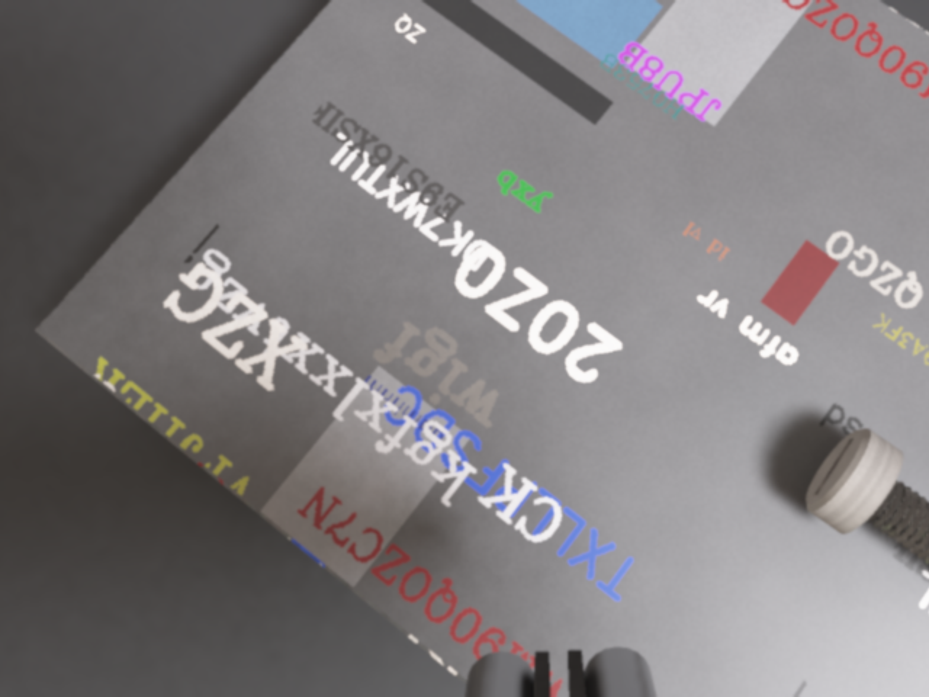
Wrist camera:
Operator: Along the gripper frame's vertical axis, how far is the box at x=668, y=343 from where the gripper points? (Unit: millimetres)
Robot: Up: 36 mm
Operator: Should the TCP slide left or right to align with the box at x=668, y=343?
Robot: Right
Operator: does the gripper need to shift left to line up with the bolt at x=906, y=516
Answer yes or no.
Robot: No
